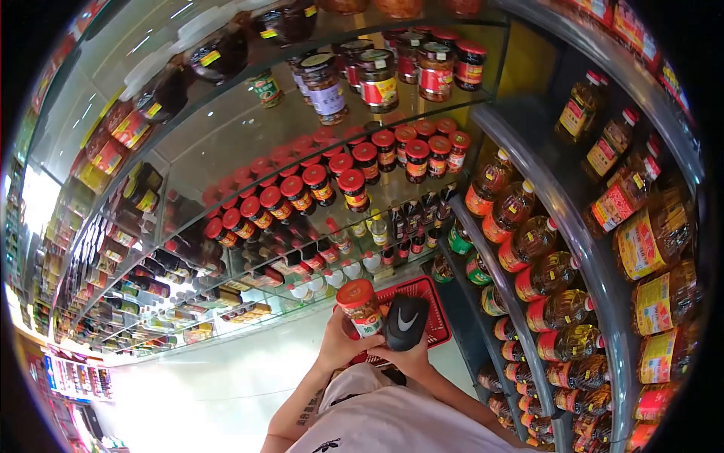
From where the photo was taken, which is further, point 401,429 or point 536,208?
point 536,208

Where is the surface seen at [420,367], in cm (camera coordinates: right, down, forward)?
(11.7, 25.0, 37.9)

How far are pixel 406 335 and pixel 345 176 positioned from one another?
1.310 feet

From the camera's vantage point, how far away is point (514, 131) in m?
0.363

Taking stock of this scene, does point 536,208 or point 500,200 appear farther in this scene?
point 500,200

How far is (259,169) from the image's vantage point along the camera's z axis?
0.651 meters

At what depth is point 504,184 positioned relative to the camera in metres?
0.526

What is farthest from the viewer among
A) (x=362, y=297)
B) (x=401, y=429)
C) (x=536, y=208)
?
(x=536, y=208)

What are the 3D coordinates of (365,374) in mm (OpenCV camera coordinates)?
(18, 363, 527)

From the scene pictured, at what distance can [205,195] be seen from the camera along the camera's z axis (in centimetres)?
65.4

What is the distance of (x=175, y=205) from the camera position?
1.810 ft

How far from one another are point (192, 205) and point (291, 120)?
446 mm

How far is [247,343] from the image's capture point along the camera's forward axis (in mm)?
1695

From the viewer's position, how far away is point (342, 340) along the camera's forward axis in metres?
0.381

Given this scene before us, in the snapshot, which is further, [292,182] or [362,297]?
[292,182]

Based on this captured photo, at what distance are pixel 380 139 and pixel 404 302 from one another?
1.494 ft

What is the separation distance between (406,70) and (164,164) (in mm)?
710

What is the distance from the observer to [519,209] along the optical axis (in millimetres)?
483

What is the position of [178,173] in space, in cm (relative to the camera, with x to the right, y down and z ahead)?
(-68.1, -23.3, 65.6)

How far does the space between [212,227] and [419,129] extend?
0.673 metres

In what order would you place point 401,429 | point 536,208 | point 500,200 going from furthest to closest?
point 500,200 > point 536,208 > point 401,429

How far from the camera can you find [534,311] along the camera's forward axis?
502 millimetres

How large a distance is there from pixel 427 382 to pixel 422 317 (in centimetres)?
14.8
